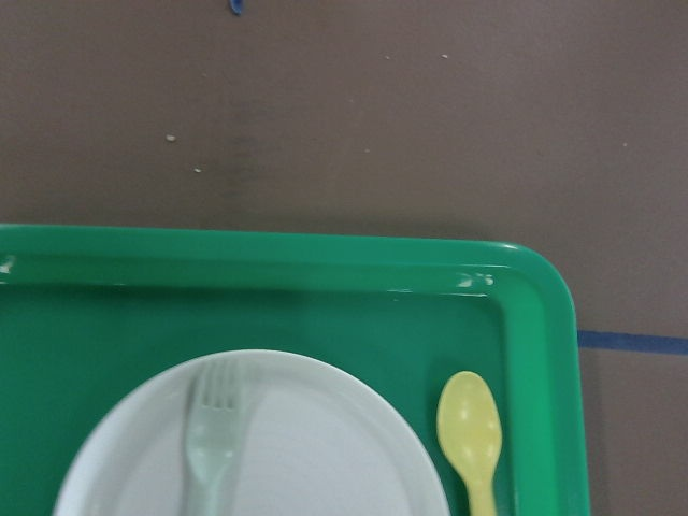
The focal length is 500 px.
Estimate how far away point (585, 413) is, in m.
0.27
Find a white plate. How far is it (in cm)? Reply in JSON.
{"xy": [330, 450], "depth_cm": 24.2}
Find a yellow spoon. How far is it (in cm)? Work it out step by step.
Location: (469, 429)
Edge pixels: (440, 443), (501, 443)
Size in the image = 501 - 440 = 61 px
Real size ≈ 3.1 cm
Distance from the camera = focal length * real size / size in the image = 500 * 3.1 / 61 = 25.4 cm
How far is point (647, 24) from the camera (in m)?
0.31
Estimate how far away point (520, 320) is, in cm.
25.7
